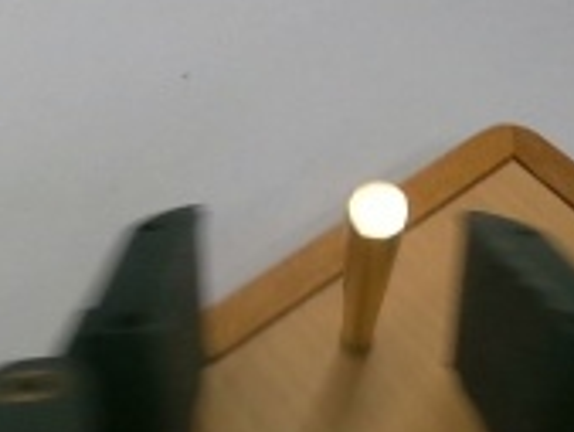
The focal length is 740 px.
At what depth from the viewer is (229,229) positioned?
16.3 cm

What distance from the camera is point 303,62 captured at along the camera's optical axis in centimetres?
19.5

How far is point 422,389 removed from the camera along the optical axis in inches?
5.50

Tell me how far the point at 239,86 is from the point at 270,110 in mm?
11

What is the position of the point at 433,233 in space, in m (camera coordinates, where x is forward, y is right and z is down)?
(0.165, 0.032, 0.004)

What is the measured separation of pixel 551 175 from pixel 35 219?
119mm

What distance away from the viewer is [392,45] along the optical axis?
0.658ft

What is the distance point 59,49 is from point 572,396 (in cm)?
16.1

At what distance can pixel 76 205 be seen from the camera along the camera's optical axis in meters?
0.17

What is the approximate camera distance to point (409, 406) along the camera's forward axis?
0.451 feet

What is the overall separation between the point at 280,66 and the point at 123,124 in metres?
0.04

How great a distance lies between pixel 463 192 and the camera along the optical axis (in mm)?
171

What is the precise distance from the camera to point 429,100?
0.19 meters

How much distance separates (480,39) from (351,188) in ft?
0.21

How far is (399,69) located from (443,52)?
14 mm

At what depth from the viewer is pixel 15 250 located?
0.520 ft

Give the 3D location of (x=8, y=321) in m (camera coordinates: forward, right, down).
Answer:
(0.148, -0.057, 0.022)

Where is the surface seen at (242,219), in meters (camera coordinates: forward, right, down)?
(0.165, -0.010, 0.001)
